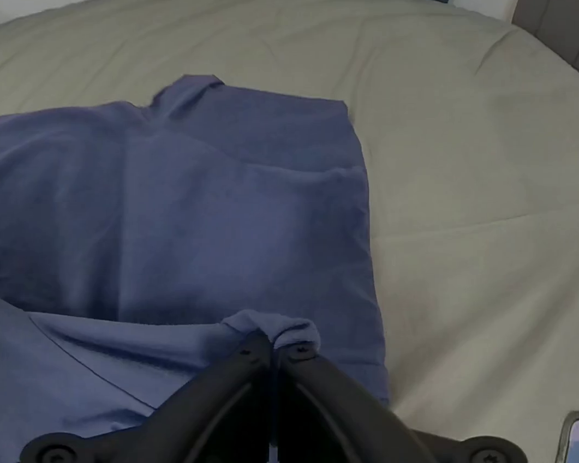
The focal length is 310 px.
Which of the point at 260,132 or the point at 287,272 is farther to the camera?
the point at 260,132

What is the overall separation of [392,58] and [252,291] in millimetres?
348

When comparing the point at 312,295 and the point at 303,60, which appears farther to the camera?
the point at 303,60

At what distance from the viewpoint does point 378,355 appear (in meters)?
0.163

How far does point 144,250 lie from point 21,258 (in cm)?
11.4

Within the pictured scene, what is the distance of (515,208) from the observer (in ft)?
0.728

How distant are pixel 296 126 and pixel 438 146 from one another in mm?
134

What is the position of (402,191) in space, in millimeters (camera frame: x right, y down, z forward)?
(89, -31, 232)

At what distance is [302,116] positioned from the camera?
0.834ft

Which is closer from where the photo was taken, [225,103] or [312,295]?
[312,295]

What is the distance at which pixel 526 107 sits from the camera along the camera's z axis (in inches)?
11.73

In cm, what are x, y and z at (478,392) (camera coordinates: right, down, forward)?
(11.8, 10.3, 15.5)

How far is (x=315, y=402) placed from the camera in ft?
0.238

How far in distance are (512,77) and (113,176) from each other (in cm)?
51.9

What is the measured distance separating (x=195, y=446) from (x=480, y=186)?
270 mm

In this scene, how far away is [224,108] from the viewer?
0.255 metres

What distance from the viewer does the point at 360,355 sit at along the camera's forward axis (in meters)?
0.161

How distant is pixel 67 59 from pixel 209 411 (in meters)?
0.546

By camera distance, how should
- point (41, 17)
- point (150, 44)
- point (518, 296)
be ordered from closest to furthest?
1. point (518, 296)
2. point (150, 44)
3. point (41, 17)

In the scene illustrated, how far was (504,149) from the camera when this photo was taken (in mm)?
258

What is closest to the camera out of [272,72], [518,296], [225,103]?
[518,296]

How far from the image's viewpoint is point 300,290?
7.03 inches

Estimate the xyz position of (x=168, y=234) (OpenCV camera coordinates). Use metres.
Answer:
(-0.081, 0.003, 0.196)
